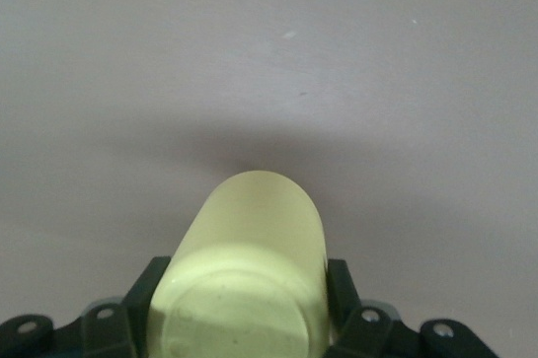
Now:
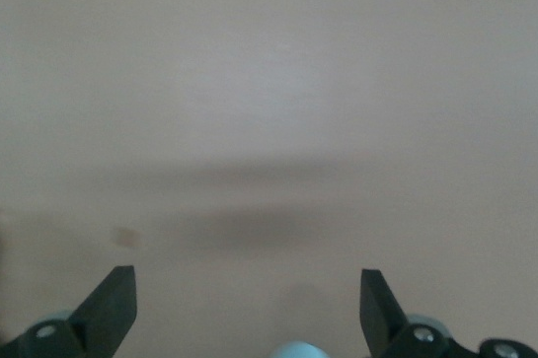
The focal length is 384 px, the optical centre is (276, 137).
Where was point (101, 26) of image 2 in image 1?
out of view
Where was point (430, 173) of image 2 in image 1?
[492, 322]
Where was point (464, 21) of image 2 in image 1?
out of view
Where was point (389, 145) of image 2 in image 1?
[432, 256]
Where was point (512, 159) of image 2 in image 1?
out of view
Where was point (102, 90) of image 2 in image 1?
out of view
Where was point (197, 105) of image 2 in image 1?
[115, 101]
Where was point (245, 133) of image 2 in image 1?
[185, 171]
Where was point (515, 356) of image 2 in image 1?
on the gripper
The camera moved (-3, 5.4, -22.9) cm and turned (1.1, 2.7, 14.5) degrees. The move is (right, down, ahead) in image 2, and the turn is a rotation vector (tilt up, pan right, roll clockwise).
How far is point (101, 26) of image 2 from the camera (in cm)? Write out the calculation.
In image 1: out of view, so can't triangulate
Estimated depth ≈ 49.2 cm
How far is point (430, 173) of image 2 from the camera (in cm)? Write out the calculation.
In image 1: (492, 322)
Lens distortion: small
With the camera's turn undone = (492, 322) rotated by (-1.1, -2.7, -14.5) degrees = (510, 269)
Shift in y = 269 − 173 = 96 px
Pixels from centre = 269 − 137 = 132 px
Depth = (focal length × move down − pixels from centre × move ahead) / shift = (384 × 5.4 − 132 × (-22.9)) / 96 = (2073.6 − (-3022.8)) / 96 = 5096.4 / 96 = 53.1 cm
